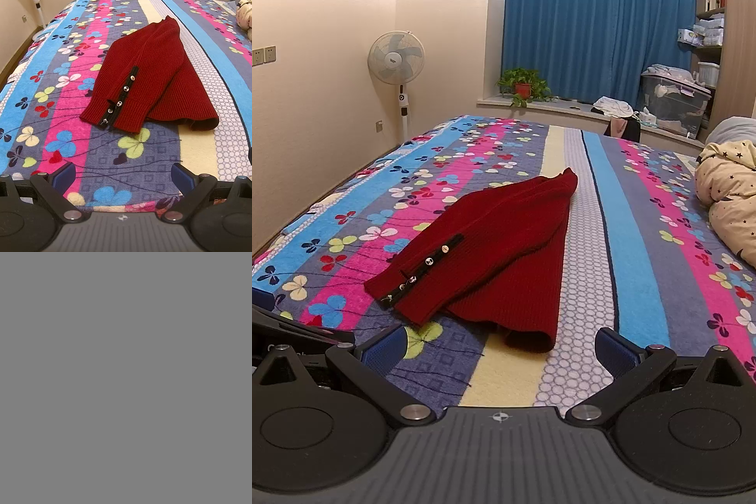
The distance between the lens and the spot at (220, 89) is 47.3 centimeters.
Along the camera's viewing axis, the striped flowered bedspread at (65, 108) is 44.8 centimeters out.
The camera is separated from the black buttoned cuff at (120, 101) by 39.7 centimeters.
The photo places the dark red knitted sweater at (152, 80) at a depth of 42.8 centimeters.
